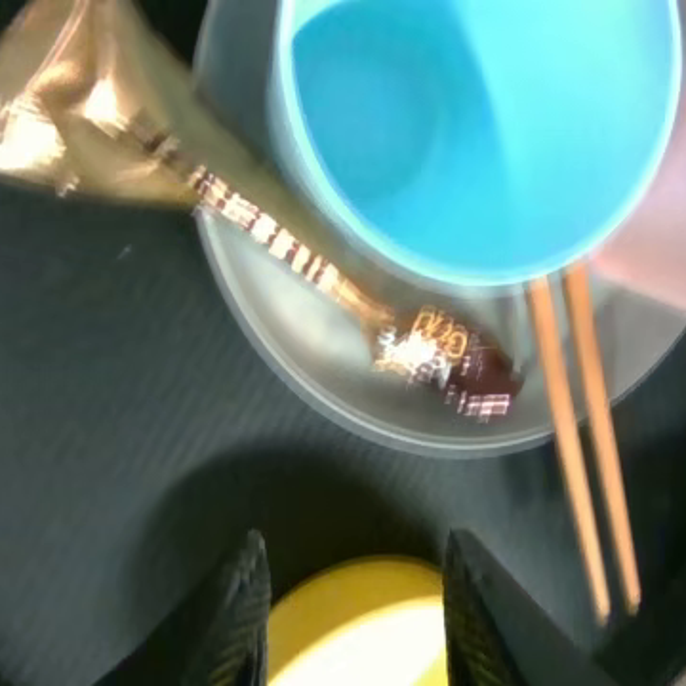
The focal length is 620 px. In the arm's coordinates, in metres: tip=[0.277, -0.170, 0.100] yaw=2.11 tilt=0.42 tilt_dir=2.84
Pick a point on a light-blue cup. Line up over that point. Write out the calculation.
Light-blue cup: at (471, 113)
Going straight down, the gripper lands at: (248, 388)
Error right in the picture ≈ 0.062 m
Error up in the picture ≈ 0.085 m
Picture right, in the arm's axes = (cos(yaw), sin(yaw)) = (cos(2.11), sin(2.11)) = (-0.513, 0.858)
Picture up, in the arm's axes = (-sin(yaw), cos(yaw)) = (-0.858, -0.513)
Move = error right · picture right + error up · picture up = 0.062 · (-0.513, 0.858) + 0.085 · (-0.858, -0.513) = (-0.105, 0.010) m
Goal = tip + move = (0.277, -0.170) + (-0.105, 0.010) = (0.172, -0.160) m
Distance to move = √((-0.105)² + 0.010²) = 0.105 m
Lined up to begin with (within 0.02 m)? 0.105 ≥ 0.02, so no
